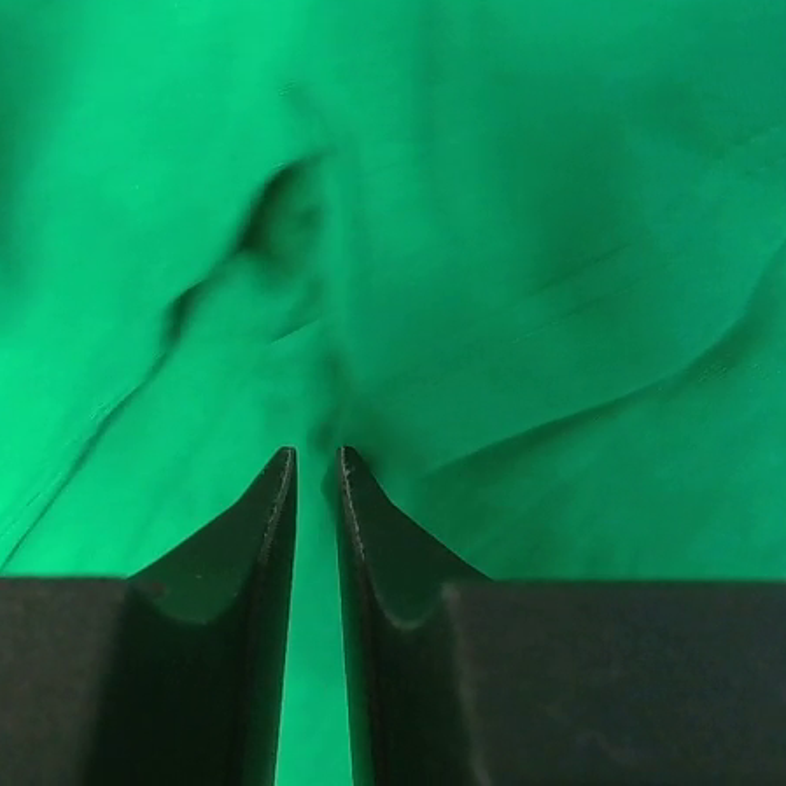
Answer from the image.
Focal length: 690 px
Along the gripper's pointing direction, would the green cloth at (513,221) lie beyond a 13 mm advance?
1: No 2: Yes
2
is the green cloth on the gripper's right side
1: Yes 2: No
1
